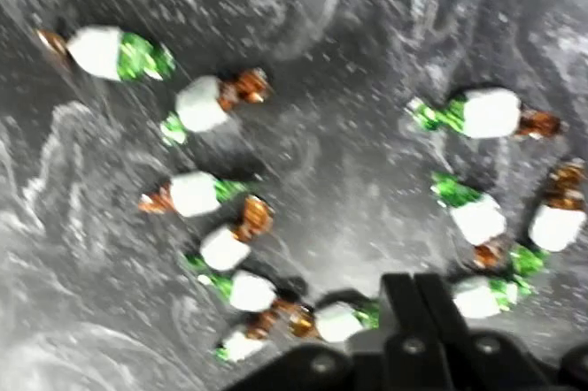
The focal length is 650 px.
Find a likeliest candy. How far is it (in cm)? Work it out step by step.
Position in the image: (210, 95)
Edges: (200, 77), (223, 122)
Size in the image = √((223 − 200)² + (122 − 77)²) = 51 px
True size ≈ 2.3 cm
Distance from the camera = focal length × true size / size in the image = 650 × 2.3 / 51 = 29.3 cm
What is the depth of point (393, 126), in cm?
29.9
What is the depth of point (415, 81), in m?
0.287
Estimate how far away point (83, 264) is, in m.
0.377
